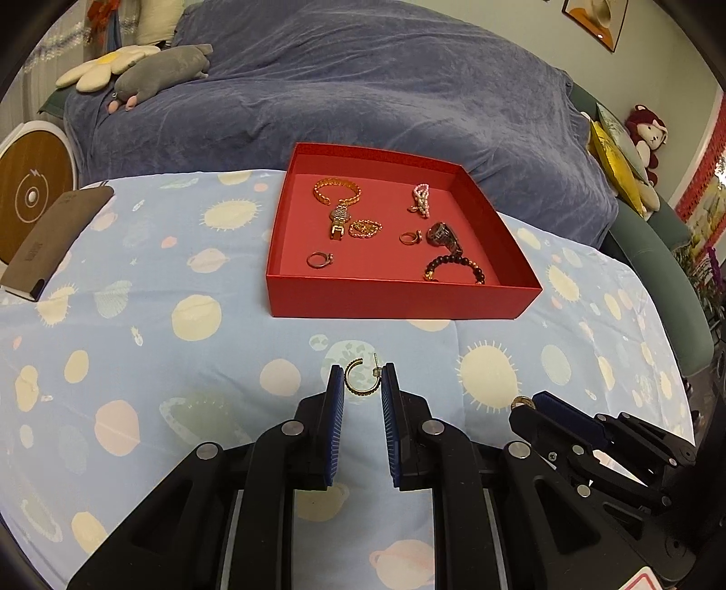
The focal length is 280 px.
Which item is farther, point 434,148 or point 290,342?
point 434,148

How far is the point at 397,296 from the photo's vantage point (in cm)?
21.0

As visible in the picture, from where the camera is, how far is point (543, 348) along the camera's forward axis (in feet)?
0.830

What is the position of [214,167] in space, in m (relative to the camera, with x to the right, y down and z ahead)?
(-0.444, -0.407, 0.672)

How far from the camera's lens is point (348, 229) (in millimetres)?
296

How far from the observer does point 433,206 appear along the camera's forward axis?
359 millimetres

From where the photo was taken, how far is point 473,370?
8.77 inches

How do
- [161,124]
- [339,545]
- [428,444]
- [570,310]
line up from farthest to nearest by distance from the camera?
[161,124] → [570,310] → [339,545] → [428,444]

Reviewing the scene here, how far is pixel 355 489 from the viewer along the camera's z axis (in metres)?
0.153

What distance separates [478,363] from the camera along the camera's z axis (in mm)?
227

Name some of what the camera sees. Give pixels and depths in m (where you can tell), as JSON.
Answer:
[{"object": "gold hoop earring", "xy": [360, 379]}, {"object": "spotted cloth", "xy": [135, 327], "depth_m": 0.180}, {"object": "red tray", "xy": [399, 297], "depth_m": 0.213}]

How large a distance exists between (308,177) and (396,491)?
36.6 cm

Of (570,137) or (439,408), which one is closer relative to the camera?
(439,408)

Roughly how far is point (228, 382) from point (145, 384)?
71 millimetres

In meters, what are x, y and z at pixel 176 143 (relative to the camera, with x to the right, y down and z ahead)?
(-0.563, -0.484, 0.595)

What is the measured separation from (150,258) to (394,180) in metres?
0.328

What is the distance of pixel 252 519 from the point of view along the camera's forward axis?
0.145 feet

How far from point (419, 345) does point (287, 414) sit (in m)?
0.117
